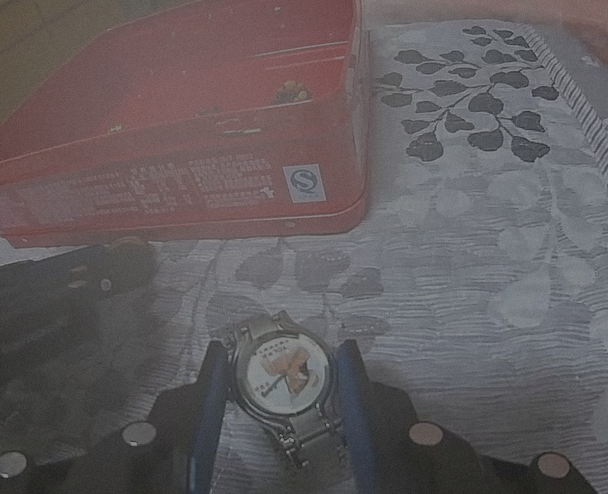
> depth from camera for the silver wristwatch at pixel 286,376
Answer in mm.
116
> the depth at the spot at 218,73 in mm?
358
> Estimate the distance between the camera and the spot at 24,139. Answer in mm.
264
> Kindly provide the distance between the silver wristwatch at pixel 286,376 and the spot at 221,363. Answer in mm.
19
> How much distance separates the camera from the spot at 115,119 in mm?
350
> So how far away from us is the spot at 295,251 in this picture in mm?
194
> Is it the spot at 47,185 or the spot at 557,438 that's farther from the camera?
spot at 47,185
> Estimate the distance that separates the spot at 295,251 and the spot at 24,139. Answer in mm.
230
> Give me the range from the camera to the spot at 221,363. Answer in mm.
109
